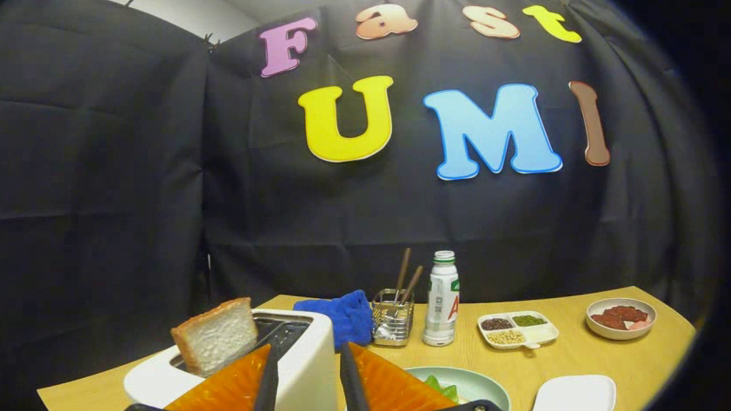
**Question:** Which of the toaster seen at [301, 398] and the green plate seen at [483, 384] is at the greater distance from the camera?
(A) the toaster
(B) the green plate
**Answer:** (B) the green plate

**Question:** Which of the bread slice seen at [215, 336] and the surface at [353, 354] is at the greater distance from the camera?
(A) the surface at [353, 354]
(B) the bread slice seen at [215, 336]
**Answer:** (B) the bread slice seen at [215, 336]

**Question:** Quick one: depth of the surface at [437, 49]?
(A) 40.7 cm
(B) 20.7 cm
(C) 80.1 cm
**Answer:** (C) 80.1 cm

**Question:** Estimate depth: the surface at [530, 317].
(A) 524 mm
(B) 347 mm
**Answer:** (A) 524 mm

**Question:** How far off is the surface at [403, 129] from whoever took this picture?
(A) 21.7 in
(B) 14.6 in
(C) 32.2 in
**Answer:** (C) 32.2 in

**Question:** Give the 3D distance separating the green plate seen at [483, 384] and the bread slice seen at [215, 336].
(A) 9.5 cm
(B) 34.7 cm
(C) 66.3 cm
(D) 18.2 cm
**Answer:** (B) 34.7 cm

